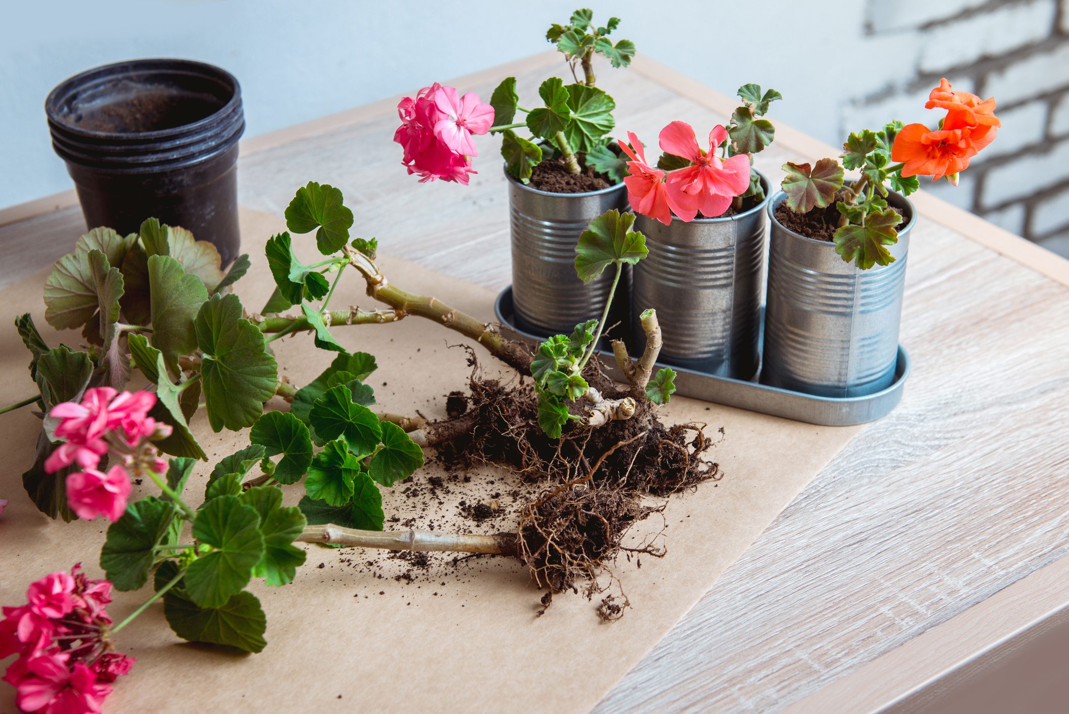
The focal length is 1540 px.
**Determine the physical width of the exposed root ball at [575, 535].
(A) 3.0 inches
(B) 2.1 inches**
(A)

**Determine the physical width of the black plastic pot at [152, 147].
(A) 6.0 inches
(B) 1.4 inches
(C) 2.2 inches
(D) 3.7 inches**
(A)

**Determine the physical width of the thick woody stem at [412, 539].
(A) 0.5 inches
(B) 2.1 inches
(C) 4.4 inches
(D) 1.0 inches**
(A)

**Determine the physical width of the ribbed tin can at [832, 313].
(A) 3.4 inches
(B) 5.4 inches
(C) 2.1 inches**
(A)

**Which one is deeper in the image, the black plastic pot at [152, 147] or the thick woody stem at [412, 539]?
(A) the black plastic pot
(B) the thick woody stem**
(A)

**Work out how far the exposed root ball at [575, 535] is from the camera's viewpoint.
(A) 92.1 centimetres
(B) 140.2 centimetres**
(A)

